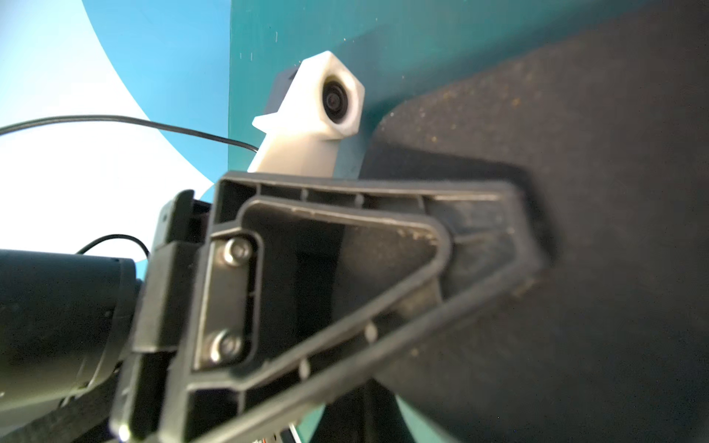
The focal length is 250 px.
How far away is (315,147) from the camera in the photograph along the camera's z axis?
0.12 metres

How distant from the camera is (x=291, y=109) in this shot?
0.11 meters

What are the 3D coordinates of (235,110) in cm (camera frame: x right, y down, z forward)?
(-19.8, -16.3, 41.7)

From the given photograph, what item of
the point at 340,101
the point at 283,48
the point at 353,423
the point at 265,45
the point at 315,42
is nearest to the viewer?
the point at 353,423

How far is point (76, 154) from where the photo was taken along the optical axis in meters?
0.39

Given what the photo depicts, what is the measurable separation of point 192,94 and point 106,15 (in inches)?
5.35

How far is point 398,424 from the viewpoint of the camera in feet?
0.20

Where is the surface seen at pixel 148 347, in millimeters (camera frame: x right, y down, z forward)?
(-62, 37, 75)

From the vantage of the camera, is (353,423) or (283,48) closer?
(353,423)

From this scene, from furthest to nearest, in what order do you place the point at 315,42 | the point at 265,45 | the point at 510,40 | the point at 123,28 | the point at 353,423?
the point at 123,28 > the point at 265,45 > the point at 315,42 > the point at 510,40 > the point at 353,423

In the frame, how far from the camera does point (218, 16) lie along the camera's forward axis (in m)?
0.43

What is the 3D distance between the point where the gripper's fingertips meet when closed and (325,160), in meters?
0.08

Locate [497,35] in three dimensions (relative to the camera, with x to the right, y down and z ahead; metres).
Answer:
(0.053, -0.062, 0.091)

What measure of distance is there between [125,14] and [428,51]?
0.52 metres

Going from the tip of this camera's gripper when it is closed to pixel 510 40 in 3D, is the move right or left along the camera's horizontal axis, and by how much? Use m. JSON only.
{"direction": "right", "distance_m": 0.055}

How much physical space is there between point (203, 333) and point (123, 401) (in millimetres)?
36

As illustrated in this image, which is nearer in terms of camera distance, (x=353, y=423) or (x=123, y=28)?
(x=353, y=423)

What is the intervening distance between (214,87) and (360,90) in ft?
1.46

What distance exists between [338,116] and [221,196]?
6.7 centimetres

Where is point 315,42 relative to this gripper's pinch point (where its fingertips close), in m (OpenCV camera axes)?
(-0.030, -0.177, 0.101)

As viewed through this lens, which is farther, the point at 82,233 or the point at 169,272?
the point at 82,233

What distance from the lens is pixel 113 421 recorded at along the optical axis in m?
0.07

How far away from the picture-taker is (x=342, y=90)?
4.78 inches

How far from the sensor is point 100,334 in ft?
0.35

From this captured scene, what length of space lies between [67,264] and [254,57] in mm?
305

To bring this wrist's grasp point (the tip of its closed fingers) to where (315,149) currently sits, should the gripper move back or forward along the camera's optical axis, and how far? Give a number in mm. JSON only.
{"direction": "forward", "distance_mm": 26}

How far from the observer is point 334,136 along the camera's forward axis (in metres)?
0.12
